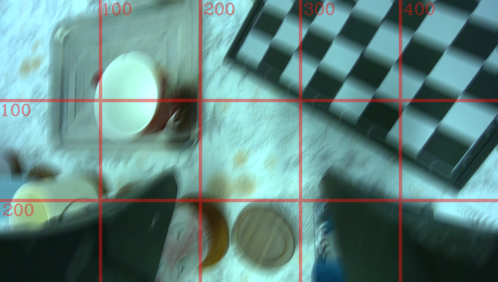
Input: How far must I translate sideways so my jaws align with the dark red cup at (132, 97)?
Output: Left: 18.4 cm.
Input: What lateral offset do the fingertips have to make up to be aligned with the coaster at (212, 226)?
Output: Left: 5.3 cm.
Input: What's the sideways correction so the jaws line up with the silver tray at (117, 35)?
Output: Left: 24.1 cm.
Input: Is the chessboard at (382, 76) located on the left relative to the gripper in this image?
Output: No.
